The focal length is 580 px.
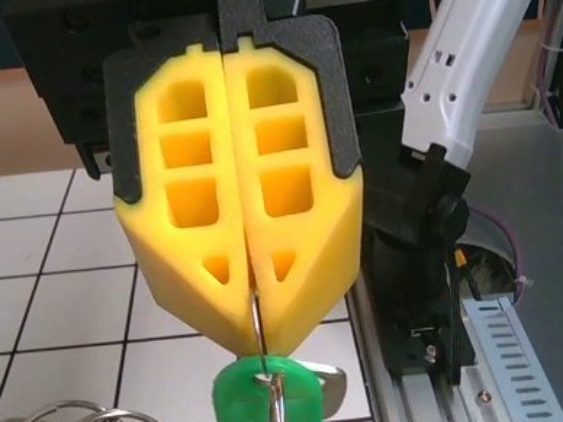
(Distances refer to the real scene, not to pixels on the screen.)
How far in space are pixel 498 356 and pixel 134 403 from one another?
295 millimetres

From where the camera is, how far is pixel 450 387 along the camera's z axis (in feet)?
1.44

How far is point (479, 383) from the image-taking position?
44.1 cm

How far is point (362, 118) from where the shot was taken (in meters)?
0.17

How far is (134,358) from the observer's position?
1.576 feet

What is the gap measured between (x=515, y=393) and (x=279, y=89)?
1.273ft

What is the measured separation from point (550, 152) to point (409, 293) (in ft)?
1.04

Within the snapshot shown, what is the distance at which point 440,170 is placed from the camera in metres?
0.41

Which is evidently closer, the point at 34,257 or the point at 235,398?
the point at 235,398

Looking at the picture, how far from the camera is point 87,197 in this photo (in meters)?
0.67

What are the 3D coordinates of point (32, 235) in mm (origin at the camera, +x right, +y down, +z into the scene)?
(-273, 27, 622)

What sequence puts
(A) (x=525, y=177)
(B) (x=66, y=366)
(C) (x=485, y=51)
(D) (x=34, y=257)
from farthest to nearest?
1. (A) (x=525, y=177)
2. (D) (x=34, y=257)
3. (B) (x=66, y=366)
4. (C) (x=485, y=51)

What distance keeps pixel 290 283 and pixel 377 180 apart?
0.33 m

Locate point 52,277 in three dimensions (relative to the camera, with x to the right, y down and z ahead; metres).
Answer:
(-0.229, 0.067, 0.567)

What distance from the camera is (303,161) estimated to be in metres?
0.12

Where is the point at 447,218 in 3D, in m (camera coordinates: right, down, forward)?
(0.120, 0.006, 0.419)

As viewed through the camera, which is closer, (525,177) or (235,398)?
(235,398)

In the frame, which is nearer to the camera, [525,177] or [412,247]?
[412,247]

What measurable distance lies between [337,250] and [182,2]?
7.2 cm

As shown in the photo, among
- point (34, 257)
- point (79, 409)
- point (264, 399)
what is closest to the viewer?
point (264, 399)

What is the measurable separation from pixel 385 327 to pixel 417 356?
0.04 metres

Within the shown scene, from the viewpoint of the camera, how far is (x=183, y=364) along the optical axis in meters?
0.47

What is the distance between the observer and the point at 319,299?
0.12m
